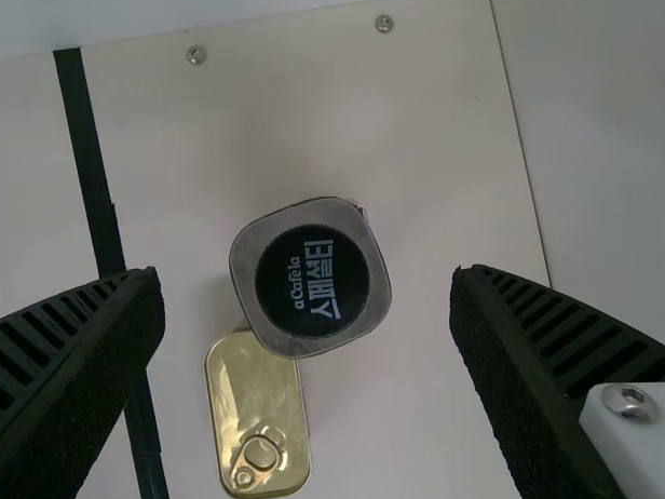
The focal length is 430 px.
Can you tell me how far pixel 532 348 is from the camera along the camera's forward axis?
78 millimetres

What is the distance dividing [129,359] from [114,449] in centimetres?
25.0

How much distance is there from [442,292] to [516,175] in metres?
0.105

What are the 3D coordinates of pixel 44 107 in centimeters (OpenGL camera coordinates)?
(-20.2, 10.0, -29.7)

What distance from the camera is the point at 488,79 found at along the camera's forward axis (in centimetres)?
31.7

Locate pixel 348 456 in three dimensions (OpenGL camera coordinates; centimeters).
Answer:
(1.1, -14.7, -30.0)

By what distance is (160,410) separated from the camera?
0.966 ft

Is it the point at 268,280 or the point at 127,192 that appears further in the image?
the point at 127,192

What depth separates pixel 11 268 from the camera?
29.2cm

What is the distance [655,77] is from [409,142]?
0.489 feet

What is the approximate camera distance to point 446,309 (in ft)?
1.014

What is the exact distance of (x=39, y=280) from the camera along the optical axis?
0.293 m

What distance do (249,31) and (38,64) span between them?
0.150 meters

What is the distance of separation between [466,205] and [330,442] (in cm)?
19.7

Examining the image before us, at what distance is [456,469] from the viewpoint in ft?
1.000

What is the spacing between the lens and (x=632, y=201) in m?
0.228

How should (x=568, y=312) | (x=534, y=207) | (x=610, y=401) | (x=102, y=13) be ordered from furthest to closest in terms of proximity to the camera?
(x=534, y=207) > (x=102, y=13) > (x=568, y=312) > (x=610, y=401)

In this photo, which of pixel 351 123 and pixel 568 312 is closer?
pixel 568 312

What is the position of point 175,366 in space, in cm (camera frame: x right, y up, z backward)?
(-11.0, -8.2, -29.6)

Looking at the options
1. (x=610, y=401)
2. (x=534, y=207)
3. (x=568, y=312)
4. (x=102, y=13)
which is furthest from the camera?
(x=534, y=207)

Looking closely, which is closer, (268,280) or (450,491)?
(268,280)

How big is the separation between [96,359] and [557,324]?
0.301 ft

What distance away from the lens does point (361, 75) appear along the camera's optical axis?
1.020 ft
